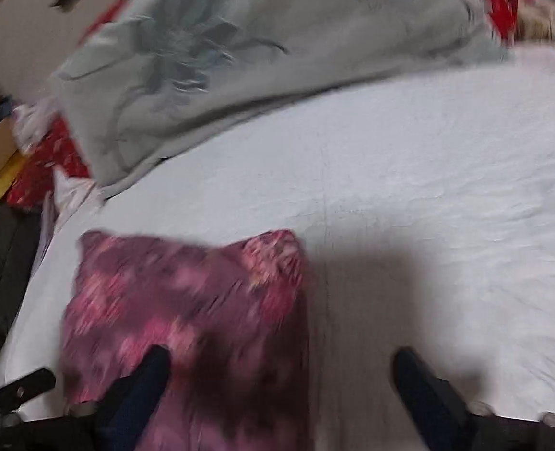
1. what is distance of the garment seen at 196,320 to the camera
16.0 cm
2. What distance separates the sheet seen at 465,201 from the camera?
17.0 cm
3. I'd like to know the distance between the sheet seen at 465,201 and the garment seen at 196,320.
18.8 cm
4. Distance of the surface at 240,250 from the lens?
18.7 cm
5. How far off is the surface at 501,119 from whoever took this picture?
19.2 cm
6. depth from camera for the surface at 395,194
20.1 cm
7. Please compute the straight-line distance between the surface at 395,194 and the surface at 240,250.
11.6 cm
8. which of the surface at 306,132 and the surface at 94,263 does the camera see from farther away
the surface at 306,132
